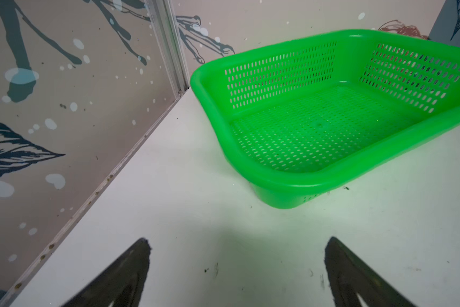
* **the green plastic basket at column 317, row 106 left or right of hand:** right
* **fingers to the green plastic basket at column 317, row 106 forward along the approach axis:** 11.0 inches
